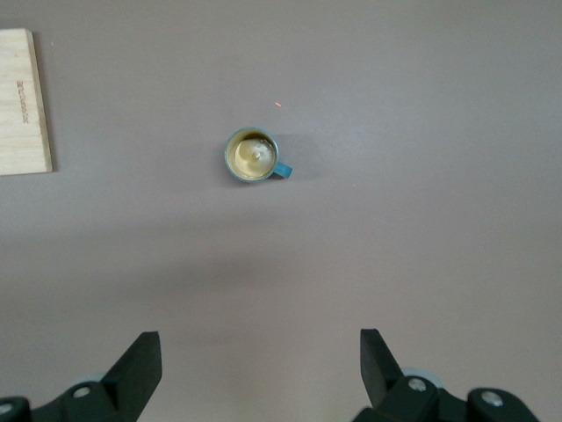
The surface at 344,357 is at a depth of 653 mm.
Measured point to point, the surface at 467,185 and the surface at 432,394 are 598 mm apart.
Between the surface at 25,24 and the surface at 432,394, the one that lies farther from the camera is the surface at 25,24.
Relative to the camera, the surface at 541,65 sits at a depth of 587 mm.
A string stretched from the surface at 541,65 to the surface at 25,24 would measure 896 mm.
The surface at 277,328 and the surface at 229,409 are 195 mm apart.
